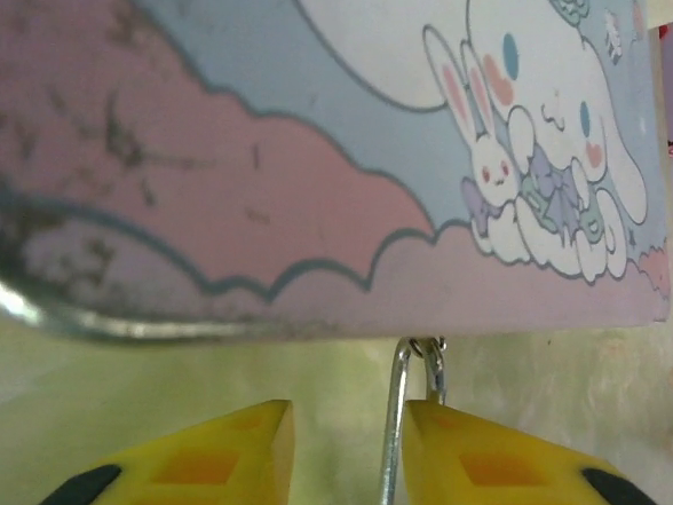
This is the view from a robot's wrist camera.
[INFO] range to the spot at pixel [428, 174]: 56mm
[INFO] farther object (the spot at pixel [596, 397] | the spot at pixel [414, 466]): the spot at pixel [596, 397]
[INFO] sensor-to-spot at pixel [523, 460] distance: 69mm
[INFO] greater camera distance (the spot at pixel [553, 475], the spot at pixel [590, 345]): the spot at pixel [590, 345]
